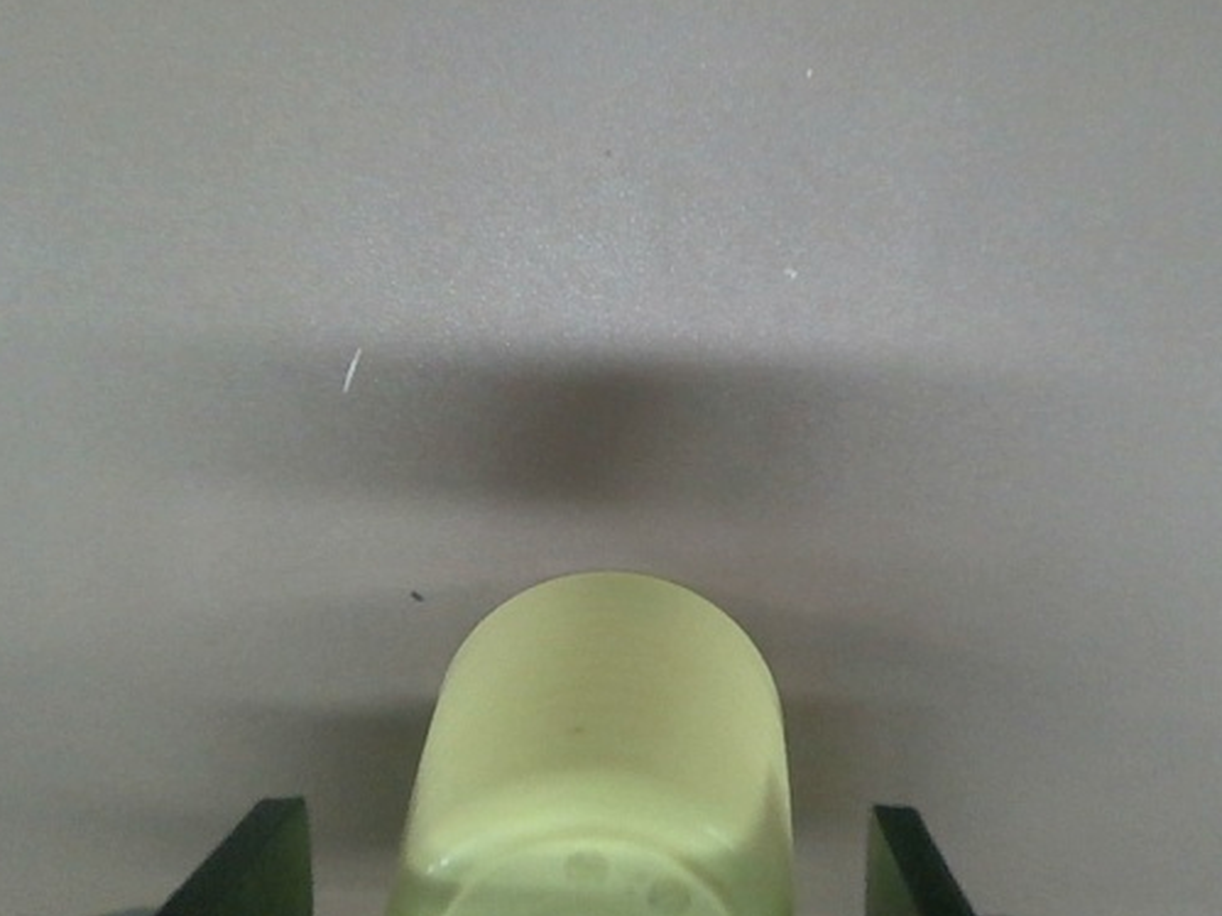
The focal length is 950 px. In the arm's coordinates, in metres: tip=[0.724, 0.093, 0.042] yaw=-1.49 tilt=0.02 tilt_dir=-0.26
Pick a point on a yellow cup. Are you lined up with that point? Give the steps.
Yellow cup: at (591, 870)
Going straight down, the gripper lands at: (597, 828)
Gap right in the picture ≈ 0.002 m
Gap up in the picture ≈ 0.014 m (measured parallel to the ground, though from here the point appears below the landing spot)
Picture right, in the arm's axes = (cos(yaw), sin(yaw)) = (cos(-1.49), sin(-1.49)) = (0.081, -0.997)
Picture up, in the arm's axes = (-sin(yaw), cos(yaw)) = (0.997, 0.081)
Move = gap right * picture right + gap up * picture up = 0.002 * (0.081, -0.997) + 0.014 * (0.997, 0.081) = (0.014, -0.001) m
Goal = tip + move = (0.724, 0.093) + (0.014, -0.001) = (0.738, 0.092) m
Length of the move = sqrt(0.014^2 + (-0.001)^2) = 0.014 m
Lined up (within 0.02 m)? 0.014 < 0.02, so yes
